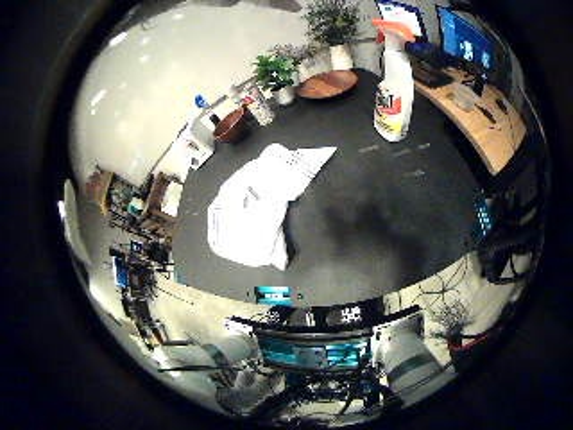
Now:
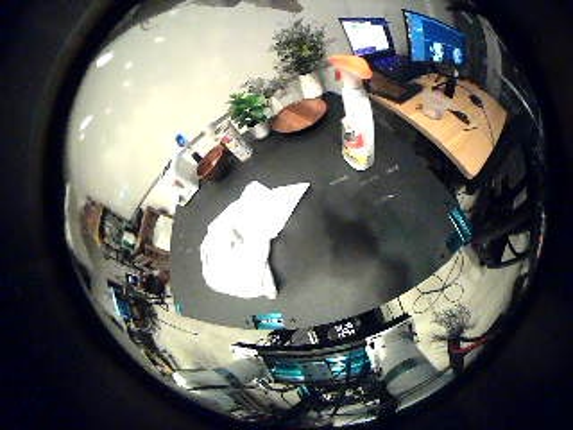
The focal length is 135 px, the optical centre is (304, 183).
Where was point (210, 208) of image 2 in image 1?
[224, 168]
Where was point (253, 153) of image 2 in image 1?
[275, 118]
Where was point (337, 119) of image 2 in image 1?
[366, 92]
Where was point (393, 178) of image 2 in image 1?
[423, 155]
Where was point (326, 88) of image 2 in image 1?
[356, 64]
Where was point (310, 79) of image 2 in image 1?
[341, 52]
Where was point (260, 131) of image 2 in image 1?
[284, 97]
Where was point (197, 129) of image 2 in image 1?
[219, 92]
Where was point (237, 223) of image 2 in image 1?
[253, 181]
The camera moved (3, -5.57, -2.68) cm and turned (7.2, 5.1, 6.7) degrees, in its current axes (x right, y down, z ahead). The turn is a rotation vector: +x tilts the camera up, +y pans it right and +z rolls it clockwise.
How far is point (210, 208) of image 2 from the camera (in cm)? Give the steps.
Match in image 1: (224, 168)
Lens distortion: too large to triangulate
Depth ~ 50.5 cm
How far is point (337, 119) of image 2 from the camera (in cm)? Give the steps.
Match in image 1: (366, 92)
Lens distortion: too large to triangulate
Depth ~ 52.5 cm
